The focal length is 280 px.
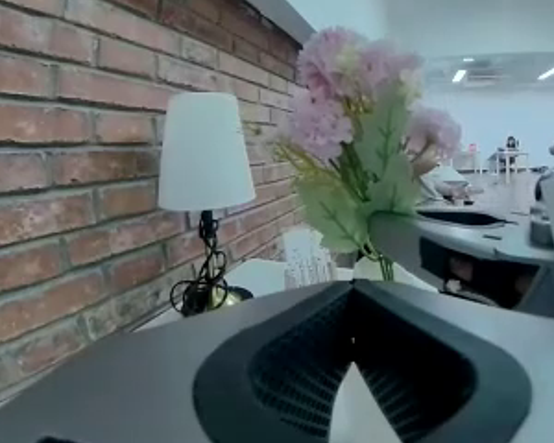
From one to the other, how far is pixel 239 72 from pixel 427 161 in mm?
627

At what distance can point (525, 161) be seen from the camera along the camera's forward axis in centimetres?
416.0

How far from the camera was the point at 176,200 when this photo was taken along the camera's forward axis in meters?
0.409

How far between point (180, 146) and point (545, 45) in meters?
3.804

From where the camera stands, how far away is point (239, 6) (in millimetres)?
603

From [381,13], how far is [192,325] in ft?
9.658

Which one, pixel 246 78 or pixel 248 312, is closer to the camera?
pixel 248 312

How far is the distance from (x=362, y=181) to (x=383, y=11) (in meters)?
2.962

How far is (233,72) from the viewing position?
0.642 m

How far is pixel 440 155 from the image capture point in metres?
0.171

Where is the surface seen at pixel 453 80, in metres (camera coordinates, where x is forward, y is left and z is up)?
(4.313, -3.475, 2.762)

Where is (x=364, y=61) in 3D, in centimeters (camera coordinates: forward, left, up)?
(14.2, -5.0, 9.5)

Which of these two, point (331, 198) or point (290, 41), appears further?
point (290, 41)

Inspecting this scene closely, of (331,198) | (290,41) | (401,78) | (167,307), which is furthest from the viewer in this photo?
(290,41)

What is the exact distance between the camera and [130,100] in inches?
16.88

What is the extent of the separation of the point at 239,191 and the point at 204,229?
99 millimetres

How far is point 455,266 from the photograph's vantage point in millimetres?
130

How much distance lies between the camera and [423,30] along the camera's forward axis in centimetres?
236.2

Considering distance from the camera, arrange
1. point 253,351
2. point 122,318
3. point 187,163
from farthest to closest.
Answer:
point 122,318
point 187,163
point 253,351

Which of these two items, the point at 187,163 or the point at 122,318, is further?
the point at 122,318

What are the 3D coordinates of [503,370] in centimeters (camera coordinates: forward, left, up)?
(5.1, -4.9, -3.9)

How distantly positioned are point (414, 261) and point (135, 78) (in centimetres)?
49.7

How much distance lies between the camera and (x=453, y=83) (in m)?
4.350
